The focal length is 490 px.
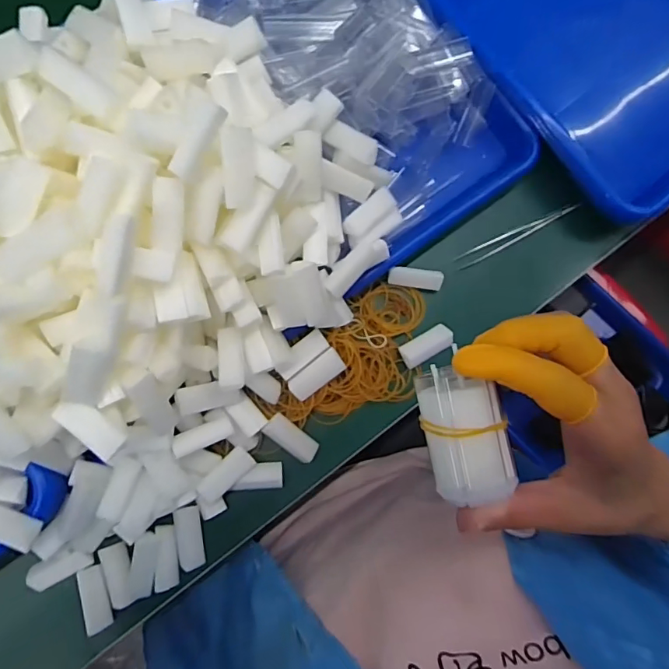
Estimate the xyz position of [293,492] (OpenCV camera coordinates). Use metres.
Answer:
(-0.034, 0.132, 0.410)

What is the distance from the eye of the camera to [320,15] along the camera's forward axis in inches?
15.01

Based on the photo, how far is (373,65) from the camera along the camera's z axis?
386mm

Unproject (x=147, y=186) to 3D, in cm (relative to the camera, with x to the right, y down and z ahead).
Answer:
(-11.0, -8.7, 29.0)

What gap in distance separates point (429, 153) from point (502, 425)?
289 mm

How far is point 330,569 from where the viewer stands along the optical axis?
0.342 metres

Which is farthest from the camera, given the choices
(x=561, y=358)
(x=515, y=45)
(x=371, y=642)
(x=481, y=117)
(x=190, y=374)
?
(x=515, y=45)

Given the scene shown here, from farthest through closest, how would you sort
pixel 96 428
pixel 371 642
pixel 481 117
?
pixel 481 117
pixel 96 428
pixel 371 642

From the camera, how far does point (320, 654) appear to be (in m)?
0.269

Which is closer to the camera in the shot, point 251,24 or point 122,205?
point 122,205

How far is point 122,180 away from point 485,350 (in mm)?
222

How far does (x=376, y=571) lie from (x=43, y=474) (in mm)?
242

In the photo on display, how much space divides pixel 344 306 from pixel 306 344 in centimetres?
4.2

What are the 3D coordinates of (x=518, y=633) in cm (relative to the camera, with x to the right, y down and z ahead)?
(9.5, 15.4, 25.4)

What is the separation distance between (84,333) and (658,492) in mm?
327

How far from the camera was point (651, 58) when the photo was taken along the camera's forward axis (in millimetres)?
591

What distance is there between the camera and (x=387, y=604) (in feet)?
0.943

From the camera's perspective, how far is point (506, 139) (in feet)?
1.450

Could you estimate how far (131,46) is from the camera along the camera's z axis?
32.7 centimetres

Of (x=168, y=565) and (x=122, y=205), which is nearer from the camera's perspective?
(x=122, y=205)

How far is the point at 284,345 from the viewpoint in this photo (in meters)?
0.376

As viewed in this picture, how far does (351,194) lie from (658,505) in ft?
0.901

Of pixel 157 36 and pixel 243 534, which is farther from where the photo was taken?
pixel 243 534
